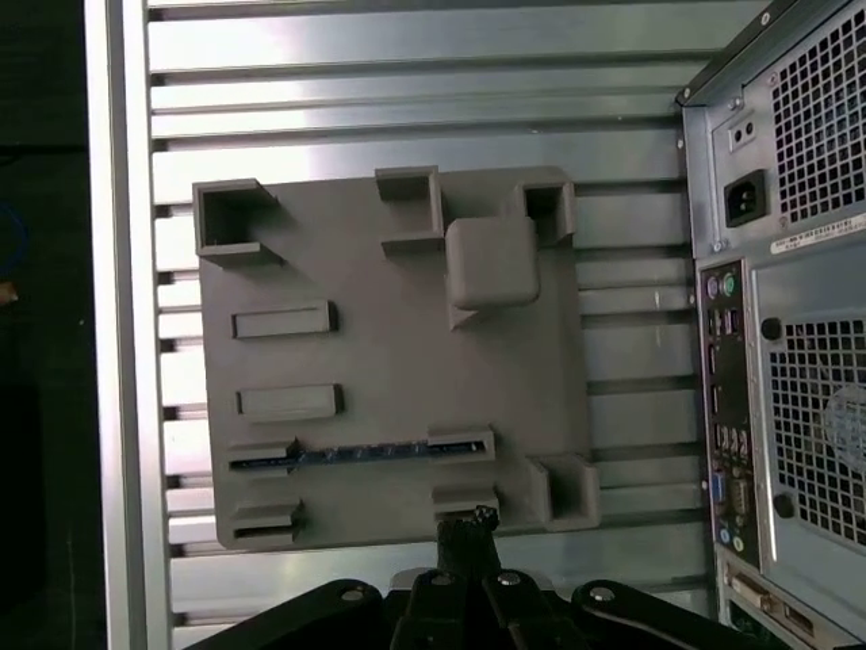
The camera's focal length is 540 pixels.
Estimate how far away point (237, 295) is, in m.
0.31
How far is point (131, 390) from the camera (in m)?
0.32
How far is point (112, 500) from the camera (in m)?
0.31
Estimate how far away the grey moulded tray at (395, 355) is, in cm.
31.2
